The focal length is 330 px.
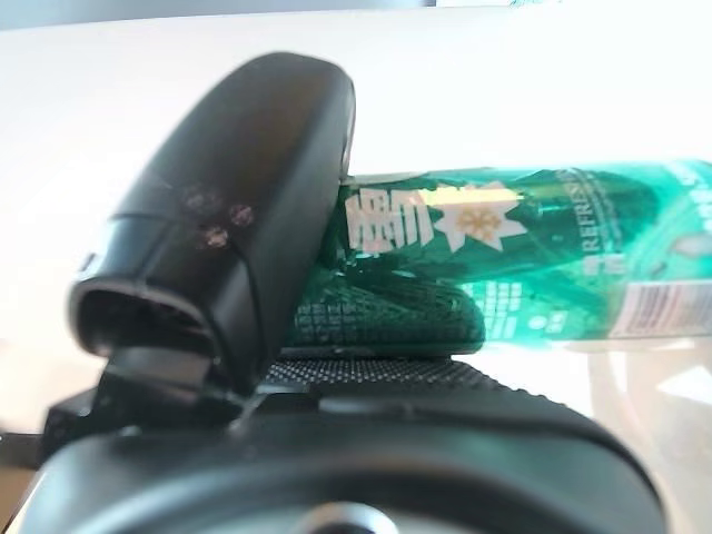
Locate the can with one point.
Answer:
(534, 255)

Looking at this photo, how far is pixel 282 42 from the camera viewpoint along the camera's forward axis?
0.836 feet
